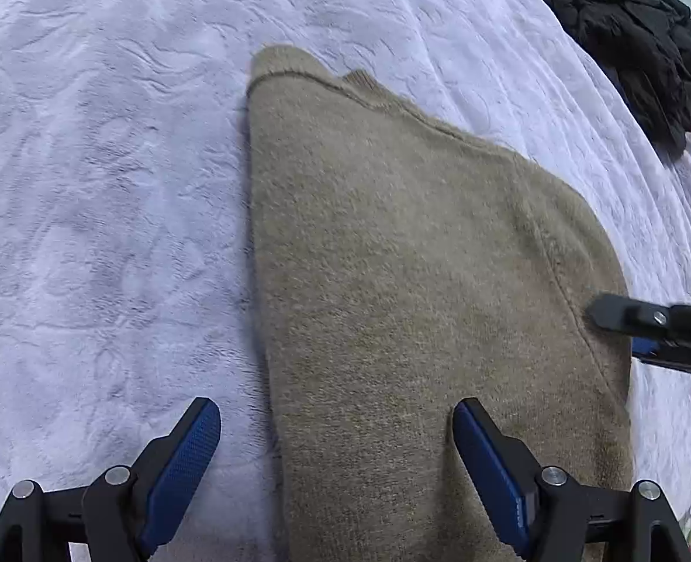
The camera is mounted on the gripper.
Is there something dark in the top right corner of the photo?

Yes, dark crumpled material

What's the as-the-crow-flies distance from the taupe knit sweater located at 408,287 to the surface at 178,19 (cm)?

~20.7 centimeters

How far into the scene is the bed located at 40,198, counting from the camera (cm)?

~11.4 centimeters

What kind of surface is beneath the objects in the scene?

A pale, textured quilted cloth

What is the depth value of the taupe knit sweater located at 408,287 (cm)?

~13.0 centimeters

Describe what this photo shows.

A folded brownish-taupe knit garment lies on a pale, quilted-looking cloth. Black gripper fingers with blue pads reach in from the bottom and right edges. Some dark, crumpled material is visible in the top right corner.

